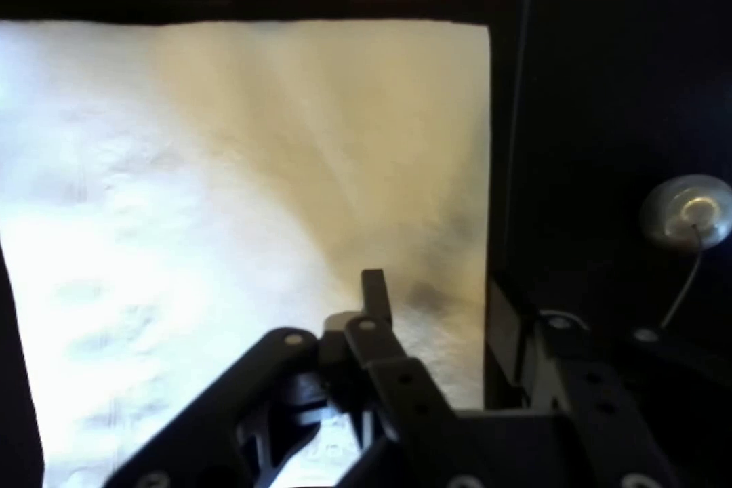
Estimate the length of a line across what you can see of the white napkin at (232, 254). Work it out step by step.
Actual size ≈ 16.1 cm
Opposite edges: (4, 254), (484, 254)
Size in the image = 484 - 4 = 480 px
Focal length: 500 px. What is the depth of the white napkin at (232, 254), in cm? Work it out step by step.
Depth = focal length * actual size / size in the image = 500 * 16.1 / 480 = 16.8 cm
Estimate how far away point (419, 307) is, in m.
0.17
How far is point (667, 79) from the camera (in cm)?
24.5
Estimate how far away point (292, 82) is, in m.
0.16
